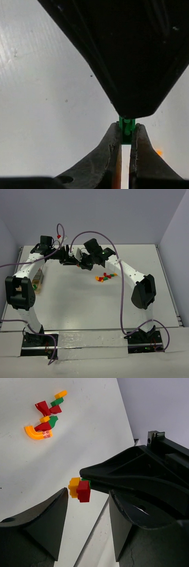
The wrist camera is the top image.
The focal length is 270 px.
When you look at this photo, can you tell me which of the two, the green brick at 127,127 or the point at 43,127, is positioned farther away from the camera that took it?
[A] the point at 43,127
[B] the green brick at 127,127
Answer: A
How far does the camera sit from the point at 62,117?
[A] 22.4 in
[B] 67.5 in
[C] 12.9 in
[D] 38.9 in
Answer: C
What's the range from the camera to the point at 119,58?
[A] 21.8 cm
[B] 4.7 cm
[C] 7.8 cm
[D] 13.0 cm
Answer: C
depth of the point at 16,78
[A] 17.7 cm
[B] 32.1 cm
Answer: B
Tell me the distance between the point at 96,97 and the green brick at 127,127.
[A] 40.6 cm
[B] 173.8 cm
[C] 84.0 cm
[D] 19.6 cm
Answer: D
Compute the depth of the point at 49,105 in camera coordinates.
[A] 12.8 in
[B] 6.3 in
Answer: A
